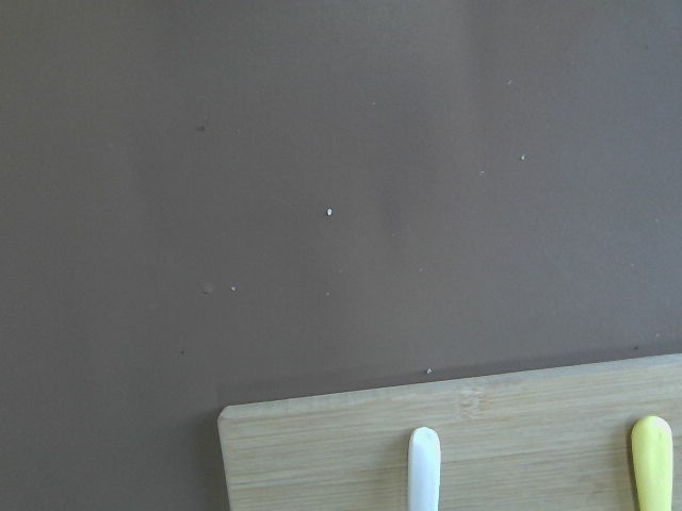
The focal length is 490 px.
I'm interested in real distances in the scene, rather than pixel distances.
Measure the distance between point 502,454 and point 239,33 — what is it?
11.05 inches

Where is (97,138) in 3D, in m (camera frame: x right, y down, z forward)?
(-0.142, -0.067, 0.286)

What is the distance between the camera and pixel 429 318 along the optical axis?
0.290 m

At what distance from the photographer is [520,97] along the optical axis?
27.9 centimetres

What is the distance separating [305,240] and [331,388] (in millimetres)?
90

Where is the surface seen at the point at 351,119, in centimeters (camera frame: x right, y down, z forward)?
(0.5, -7.7, 28.2)

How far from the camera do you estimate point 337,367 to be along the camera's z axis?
293 millimetres

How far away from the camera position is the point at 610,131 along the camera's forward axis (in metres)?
0.280

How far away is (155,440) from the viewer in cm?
29.9

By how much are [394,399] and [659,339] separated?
15.9 cm

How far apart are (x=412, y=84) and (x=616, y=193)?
132mm

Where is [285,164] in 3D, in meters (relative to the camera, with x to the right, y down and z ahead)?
(-0.033, -0.052, 0.285)

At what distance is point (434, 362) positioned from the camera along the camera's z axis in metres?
0.292

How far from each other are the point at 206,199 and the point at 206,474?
0.167 meters

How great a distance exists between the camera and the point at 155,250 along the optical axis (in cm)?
29.1

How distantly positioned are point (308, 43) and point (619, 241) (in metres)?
0.212

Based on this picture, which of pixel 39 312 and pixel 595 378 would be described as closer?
pixel 595 378

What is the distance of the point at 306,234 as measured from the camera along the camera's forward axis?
0.946 ft

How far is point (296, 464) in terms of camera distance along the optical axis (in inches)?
11.00
